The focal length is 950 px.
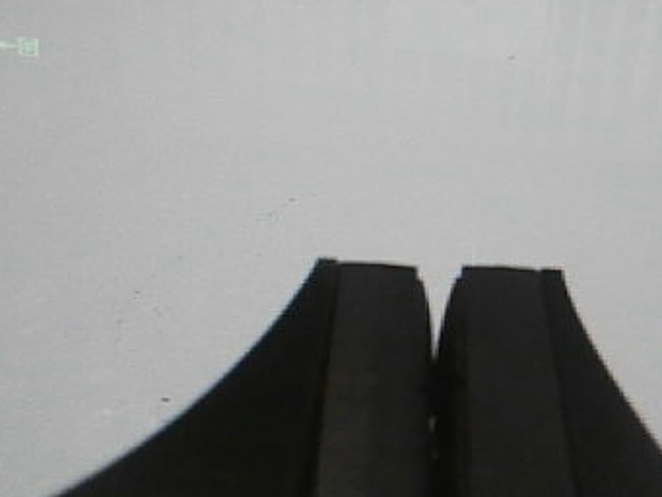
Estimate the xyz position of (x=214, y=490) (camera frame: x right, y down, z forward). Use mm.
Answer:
(-9, 18, 78)

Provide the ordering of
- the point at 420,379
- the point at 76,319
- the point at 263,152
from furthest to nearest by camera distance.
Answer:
the point at 263,152, the point at 76,319, the point at 420,379

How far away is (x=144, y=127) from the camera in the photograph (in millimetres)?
568

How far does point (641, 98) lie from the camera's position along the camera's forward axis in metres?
0.612

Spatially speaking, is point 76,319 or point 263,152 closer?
point 76,319

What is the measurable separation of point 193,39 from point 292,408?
630 millimetres

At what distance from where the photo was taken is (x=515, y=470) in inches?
3.22

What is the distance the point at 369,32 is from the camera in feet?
2.325

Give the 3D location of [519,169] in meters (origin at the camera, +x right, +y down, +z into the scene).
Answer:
(0.105, -0.043, 0.528)

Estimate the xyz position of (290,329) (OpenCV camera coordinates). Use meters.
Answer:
(-0.004, 0.008, 0.103)

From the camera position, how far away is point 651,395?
37.3cm

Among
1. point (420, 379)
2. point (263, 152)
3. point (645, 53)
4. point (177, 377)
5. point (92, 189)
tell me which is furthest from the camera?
point (645, 53)

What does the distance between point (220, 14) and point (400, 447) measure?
0.684 m

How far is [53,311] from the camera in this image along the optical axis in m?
0.420

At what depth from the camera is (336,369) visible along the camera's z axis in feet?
0.318

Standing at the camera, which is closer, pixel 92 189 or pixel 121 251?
pixel 121 251

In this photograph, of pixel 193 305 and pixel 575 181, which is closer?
pixel 193 305

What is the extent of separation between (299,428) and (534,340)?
2.8 cm

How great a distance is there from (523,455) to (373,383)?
0.68 inches

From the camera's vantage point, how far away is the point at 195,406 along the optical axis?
0.292 ft

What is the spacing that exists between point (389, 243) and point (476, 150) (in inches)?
4.54

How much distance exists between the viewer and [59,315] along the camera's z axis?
41.8 cm

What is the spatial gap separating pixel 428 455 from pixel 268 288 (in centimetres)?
34.9
